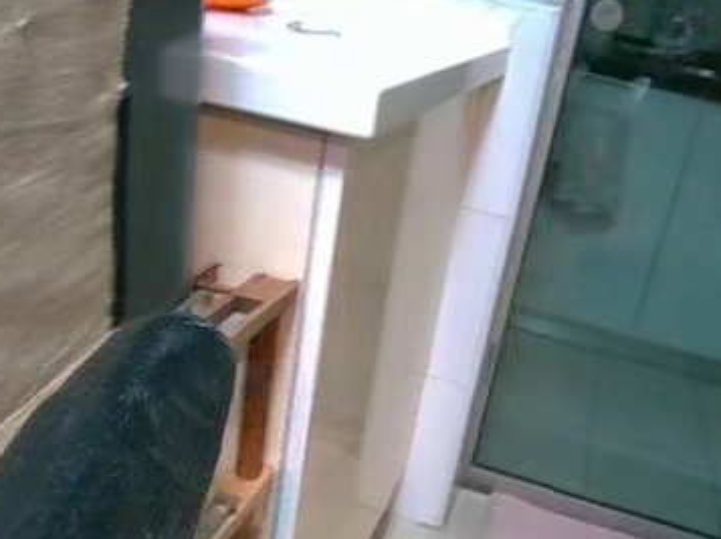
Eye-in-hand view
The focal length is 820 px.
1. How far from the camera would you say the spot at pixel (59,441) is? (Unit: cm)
Roughly 6.9 centimeters
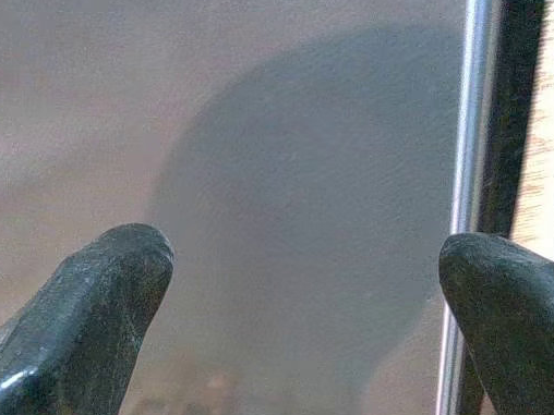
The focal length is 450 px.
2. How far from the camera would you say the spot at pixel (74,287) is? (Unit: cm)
Roughly 6.7 centimeters
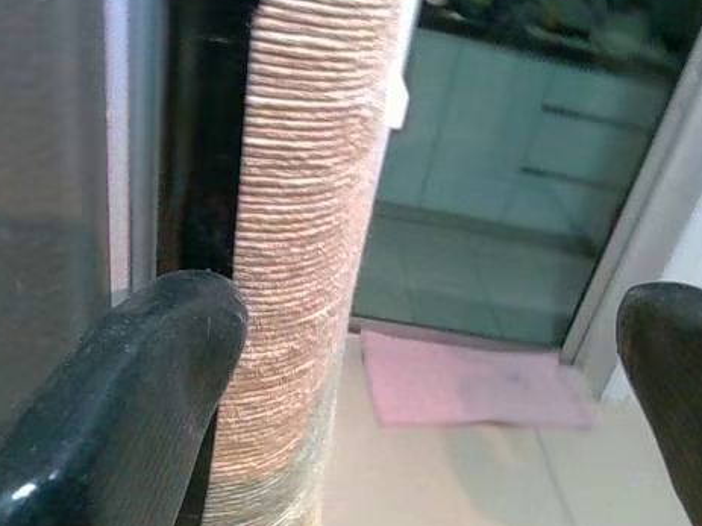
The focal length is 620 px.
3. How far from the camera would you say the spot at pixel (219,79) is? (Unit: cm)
Roughly 8.9 centimeters
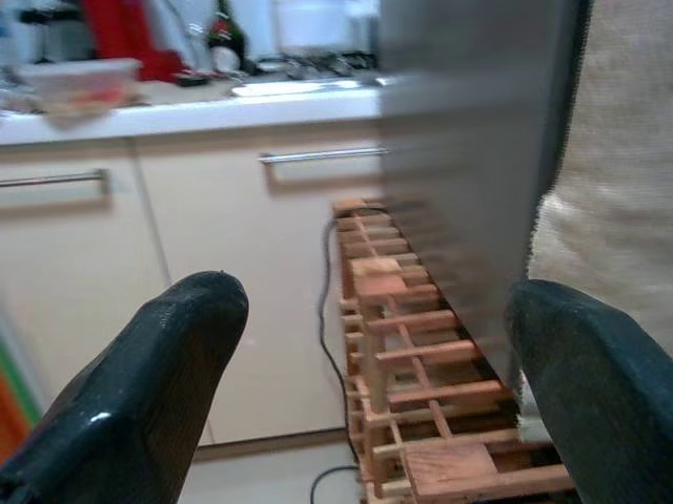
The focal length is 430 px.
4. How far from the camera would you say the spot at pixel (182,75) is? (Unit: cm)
Roughly 85.1 centimeters
